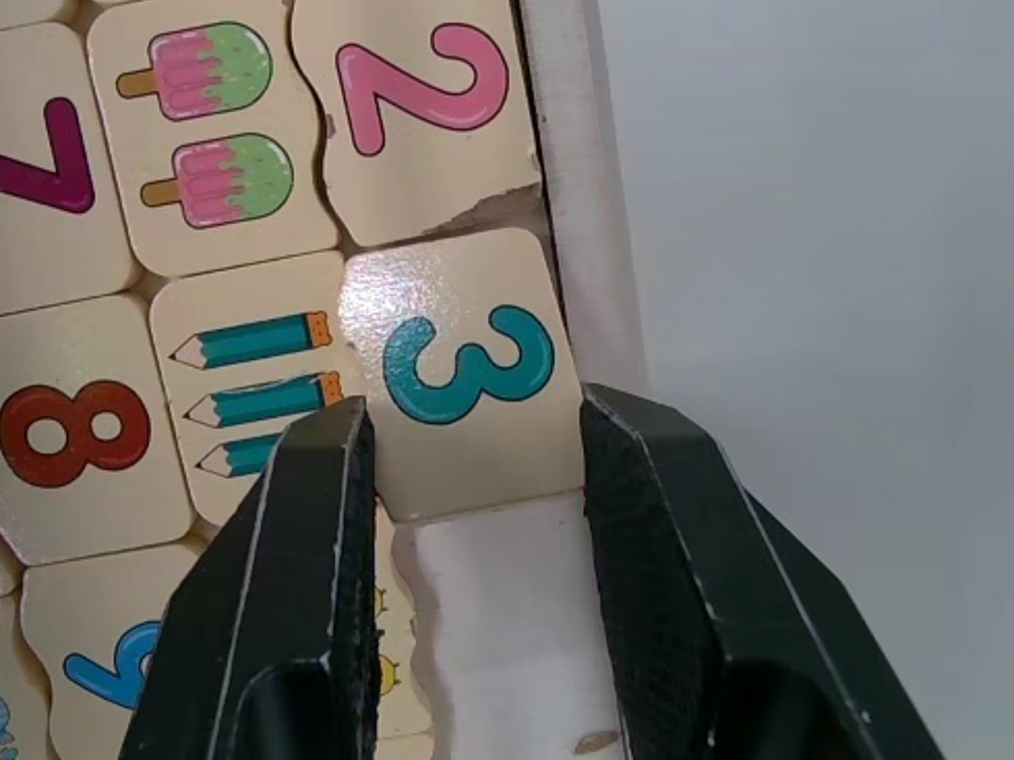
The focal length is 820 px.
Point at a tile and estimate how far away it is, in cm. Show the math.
Location: (404, 30)
Opposite edges: (325, 112), (521, 69)
Span in pixels = √((521 − 325)² + (112 − 69)²) = 201 px
Real span ≈ 2.6 cm
Depth = focal length × real span ÷ span in pixels = 820 × 2.6 ÷ 201 = 10.6 cm
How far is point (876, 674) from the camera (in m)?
0.06
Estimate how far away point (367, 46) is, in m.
0.10
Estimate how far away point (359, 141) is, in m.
0.11
